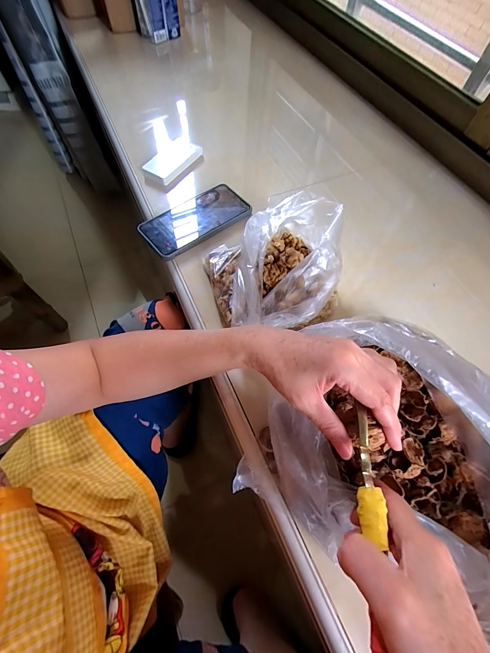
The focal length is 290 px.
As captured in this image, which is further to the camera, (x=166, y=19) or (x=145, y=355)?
(x=166, y=19)

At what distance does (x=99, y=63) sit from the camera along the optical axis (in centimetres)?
66.2

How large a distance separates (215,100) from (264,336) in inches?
48.07

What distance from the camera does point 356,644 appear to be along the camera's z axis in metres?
0.243

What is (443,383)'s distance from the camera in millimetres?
220

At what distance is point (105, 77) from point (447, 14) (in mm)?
733

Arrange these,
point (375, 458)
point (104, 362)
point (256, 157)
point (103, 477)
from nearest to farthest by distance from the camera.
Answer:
point (375, 458)
point (104, 362)
point (103, 477)
point (256, 157)

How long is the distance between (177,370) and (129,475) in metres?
0.223

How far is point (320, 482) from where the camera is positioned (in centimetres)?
24.6

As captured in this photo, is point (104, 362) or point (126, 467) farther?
point (126, 467)

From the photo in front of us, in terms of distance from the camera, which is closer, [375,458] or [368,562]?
[368,562]

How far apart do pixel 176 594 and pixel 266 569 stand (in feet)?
0.645

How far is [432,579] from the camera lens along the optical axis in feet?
0.516

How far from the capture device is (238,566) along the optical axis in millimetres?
636

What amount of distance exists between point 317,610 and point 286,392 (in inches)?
7.71

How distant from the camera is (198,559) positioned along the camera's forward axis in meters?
0.644

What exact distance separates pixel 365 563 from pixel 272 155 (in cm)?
135.4

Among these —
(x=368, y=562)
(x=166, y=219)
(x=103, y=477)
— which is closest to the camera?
(x=368, y=562)

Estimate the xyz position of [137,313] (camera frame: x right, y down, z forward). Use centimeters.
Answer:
(-14.7, -1.7, 40.2)

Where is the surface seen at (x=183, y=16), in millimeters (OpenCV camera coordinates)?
(-145, -729, 688)

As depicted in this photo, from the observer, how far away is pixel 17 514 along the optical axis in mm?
230

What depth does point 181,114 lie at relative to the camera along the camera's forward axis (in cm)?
129.1

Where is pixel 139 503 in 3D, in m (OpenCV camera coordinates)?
(-0.161, 0.270, 0.446)
